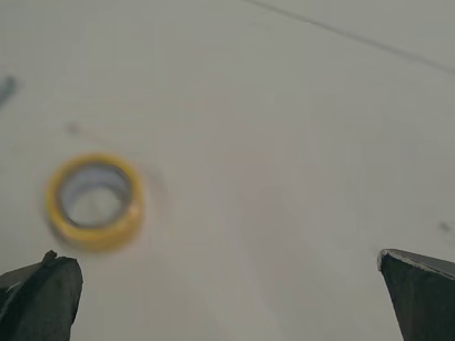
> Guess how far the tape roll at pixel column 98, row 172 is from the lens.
I'd say 0.205 m.
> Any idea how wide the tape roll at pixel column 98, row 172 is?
Roughly 0.042 m.
